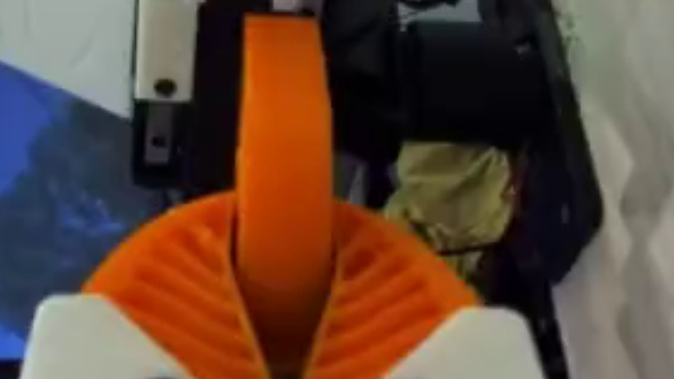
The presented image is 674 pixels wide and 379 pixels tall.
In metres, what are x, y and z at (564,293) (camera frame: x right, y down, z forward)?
(0.107, 0.049, 0.426)

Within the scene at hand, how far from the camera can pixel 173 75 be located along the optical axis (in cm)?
29.0

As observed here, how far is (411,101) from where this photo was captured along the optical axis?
42.7cm

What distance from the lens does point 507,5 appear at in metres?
0.477

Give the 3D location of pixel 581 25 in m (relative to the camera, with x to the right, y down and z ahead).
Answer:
(0.113, -0.077, 0.417)

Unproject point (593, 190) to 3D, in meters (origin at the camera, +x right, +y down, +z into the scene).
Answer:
(0.110, 0.000, 0.391)

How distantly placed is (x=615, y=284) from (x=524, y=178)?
0.297 feet

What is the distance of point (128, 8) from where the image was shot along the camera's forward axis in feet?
0.979

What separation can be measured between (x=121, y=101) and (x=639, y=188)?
0.204m

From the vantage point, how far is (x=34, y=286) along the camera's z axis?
222.2 centimetres

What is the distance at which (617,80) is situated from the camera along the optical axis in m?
0.378

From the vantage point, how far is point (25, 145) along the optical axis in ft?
7.771

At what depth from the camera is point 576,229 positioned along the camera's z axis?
1.289 feet

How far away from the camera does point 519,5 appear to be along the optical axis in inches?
18.16

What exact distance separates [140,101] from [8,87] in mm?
2312
